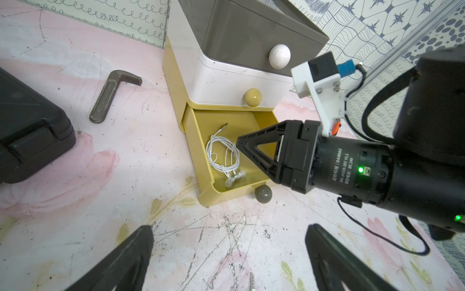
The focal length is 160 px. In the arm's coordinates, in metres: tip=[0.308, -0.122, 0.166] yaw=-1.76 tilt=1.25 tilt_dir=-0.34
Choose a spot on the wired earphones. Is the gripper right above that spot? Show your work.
Wired earphones: at (224, 169)
Spot straight below the gripper: (181, 269)
Error right in the picture ≈ 0.045 m
Error up in the picture ≈ 0.134 m
Picture right, in the arm's axes = (cos(yaw), sin(yaw)) = (cos(-1.76), sin(-1.76)) = (-0.188, -0.982)
Picture up, in the arm's axes = (-sin(yaw), cos(yaw)) = (0.982, -0.188)
Move = error right * picture right + error up * picture up = 0.045 * (-0.188, -0.982) + 0.134 * (0.982, -0.188) = (0.123, -0.069) m
New position = tip + move = (0.308, -0.122) + (0.123, -0.069) = (0.431, -0.191) m
Distance to move = sqrt(0.123^2 + (-0.069)^2) = 0.141 m
Lined up (within 0.02 m)? 0.141 >= 0.02, so no
